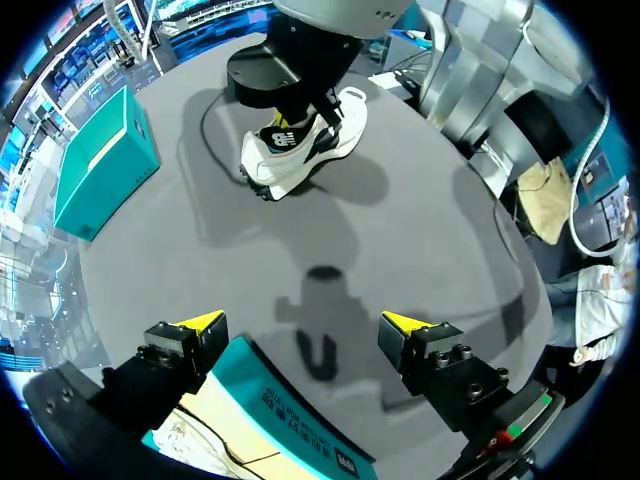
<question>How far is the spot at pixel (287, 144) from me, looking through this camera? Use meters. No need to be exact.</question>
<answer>The spot at pixel (287, 144) sits about 0.29m away.</answer>
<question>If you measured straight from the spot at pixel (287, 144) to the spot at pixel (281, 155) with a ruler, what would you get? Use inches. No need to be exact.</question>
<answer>Around 1in.</answer>
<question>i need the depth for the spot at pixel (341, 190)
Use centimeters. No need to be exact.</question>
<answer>Around 36cm.</answer>
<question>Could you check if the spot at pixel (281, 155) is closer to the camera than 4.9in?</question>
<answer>nope</answer>
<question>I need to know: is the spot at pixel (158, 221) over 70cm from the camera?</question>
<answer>nope</answer>
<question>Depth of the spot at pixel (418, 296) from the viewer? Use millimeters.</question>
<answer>Its depth is about 314mm.</answer>
